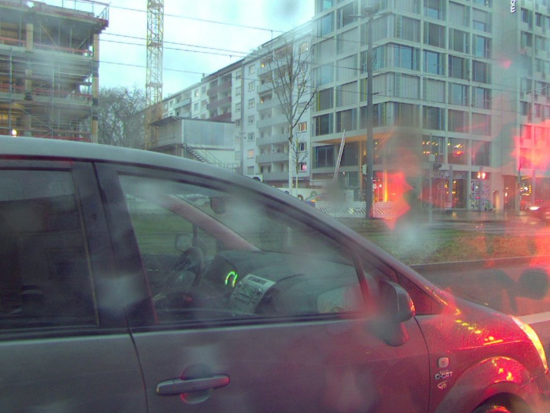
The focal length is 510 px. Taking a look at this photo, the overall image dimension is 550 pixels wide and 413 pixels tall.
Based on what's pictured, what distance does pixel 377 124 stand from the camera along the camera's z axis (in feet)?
185

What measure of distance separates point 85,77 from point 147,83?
2385cm

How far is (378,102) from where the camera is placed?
5660 cm

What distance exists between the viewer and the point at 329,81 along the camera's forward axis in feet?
209

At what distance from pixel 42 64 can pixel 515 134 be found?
178ft

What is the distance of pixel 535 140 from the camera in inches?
2631

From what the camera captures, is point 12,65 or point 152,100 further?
point 152,100

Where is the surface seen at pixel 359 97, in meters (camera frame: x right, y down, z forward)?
(9.67, -12.11, 59.04)

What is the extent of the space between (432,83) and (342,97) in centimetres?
1042

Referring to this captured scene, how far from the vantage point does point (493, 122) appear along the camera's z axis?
213ft

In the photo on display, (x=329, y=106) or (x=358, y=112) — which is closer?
(x=358, y=112)

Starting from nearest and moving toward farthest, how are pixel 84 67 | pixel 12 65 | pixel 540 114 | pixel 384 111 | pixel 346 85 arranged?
pixel 12 65
pixel 84 67
pixel 384 111
pixel 346 85
pixel 540 114

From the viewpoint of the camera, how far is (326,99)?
64.6 meters

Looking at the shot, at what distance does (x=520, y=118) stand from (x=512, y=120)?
1332 millimetres

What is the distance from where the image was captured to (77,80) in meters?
41.4

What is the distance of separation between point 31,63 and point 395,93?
36.6m

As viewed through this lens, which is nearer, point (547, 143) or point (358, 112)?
point (358, 112)

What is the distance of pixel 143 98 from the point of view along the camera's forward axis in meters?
65.3

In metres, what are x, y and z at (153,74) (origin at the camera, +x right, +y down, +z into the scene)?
(-15.83, -16.42, 64.59)

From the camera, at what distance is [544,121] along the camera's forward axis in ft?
222

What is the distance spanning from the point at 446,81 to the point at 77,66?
41349 millimetres

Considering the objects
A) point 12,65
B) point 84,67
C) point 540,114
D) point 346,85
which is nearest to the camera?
point 12,65

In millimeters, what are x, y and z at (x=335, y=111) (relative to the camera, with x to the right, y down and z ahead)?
(7479, -11407, 63177)
